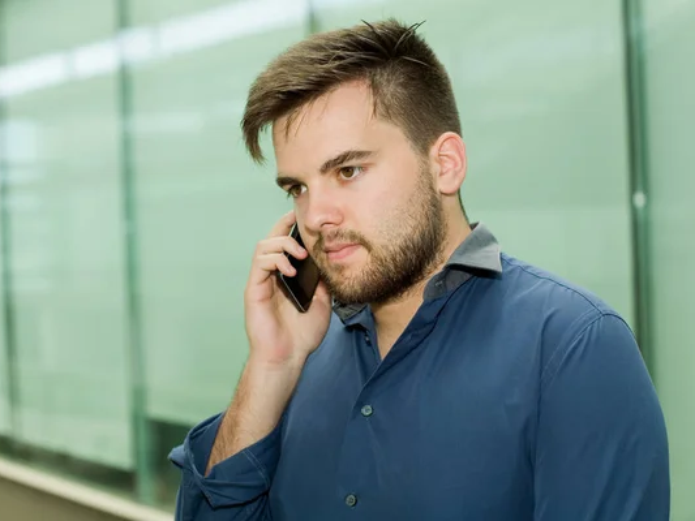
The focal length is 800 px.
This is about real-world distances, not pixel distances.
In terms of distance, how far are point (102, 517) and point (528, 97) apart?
3.05 m

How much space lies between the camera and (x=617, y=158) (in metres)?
2.34

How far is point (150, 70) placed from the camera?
3968 mm

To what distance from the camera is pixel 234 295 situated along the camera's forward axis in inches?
142

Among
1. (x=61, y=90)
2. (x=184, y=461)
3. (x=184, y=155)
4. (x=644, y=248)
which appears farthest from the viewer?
(x=61, y=90)

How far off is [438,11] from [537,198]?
0.76 m

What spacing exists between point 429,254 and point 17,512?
4.22 meters

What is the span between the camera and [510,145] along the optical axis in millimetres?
2566

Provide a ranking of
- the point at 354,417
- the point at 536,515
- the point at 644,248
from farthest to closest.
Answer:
the point at 644,248 > the point at 354,417 > the point at 536,515

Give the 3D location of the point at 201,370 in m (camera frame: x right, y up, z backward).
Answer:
(-0.69, -0.52, -3.78)

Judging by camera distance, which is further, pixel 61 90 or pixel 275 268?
pixel 61 90

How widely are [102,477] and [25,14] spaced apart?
2772 millimetres

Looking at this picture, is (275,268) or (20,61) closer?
(275,268)

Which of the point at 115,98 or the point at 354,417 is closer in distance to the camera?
the point at 354,417

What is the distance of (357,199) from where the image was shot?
1.33m

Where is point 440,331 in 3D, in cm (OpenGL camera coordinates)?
(15, -12, -130)

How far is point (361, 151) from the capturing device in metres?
1.31

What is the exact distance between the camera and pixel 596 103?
2.37 meters

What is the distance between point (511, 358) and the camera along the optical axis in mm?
1180

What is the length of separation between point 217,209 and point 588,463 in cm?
279

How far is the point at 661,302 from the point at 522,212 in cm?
51

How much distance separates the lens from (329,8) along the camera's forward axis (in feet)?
10.3

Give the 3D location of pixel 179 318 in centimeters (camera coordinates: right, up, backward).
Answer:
(-82, -28, -390)
